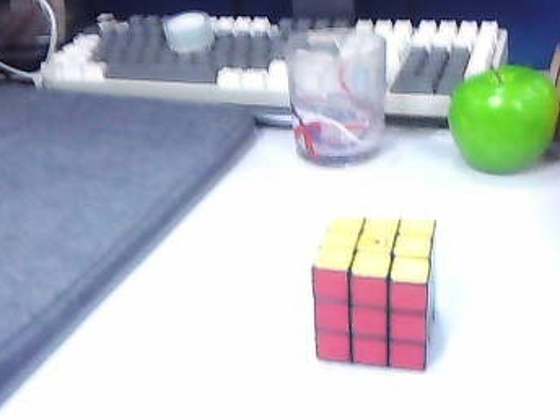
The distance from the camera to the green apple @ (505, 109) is 517 mm.
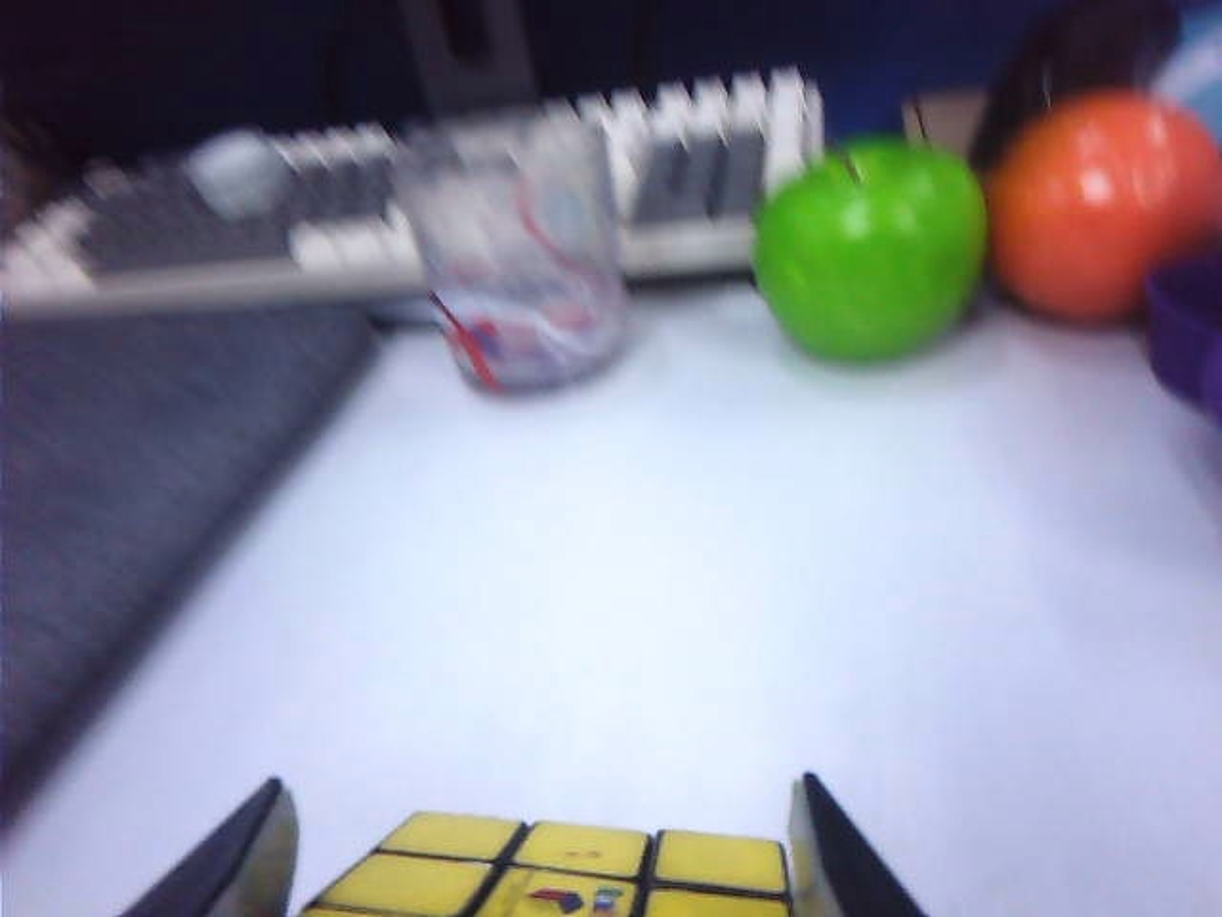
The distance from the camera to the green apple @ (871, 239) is 277 mm.
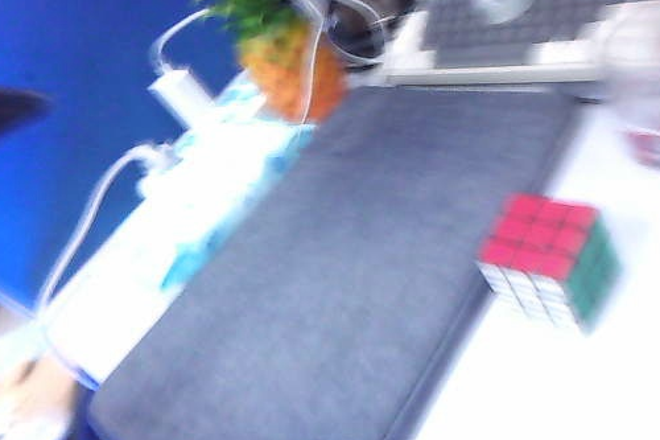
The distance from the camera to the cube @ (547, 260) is 345 mm.
